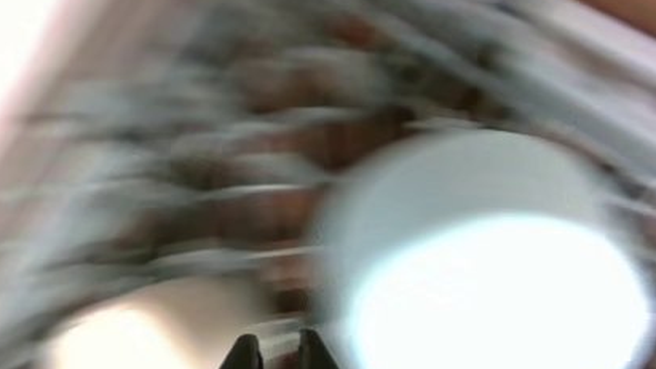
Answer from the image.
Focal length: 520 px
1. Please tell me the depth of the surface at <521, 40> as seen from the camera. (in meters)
0.221 m
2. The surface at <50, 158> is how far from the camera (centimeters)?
26.7 cm
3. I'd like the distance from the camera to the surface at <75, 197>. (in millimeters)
291 mm
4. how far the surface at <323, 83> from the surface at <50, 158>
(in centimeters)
15.7 cm
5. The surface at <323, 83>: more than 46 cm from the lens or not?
no
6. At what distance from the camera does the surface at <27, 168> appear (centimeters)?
26.2 cm
